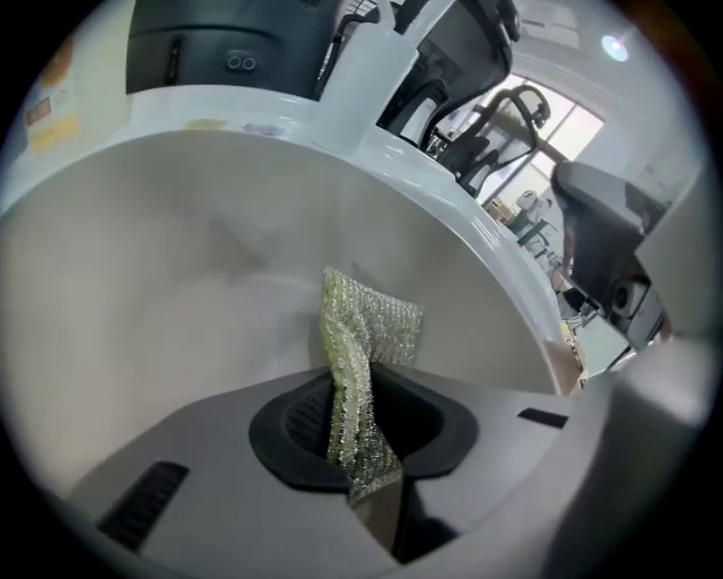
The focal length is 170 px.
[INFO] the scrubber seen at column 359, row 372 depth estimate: 3.3 inches
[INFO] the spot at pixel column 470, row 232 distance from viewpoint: 8.3 inches
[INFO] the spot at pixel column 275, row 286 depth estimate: 5.1 inches
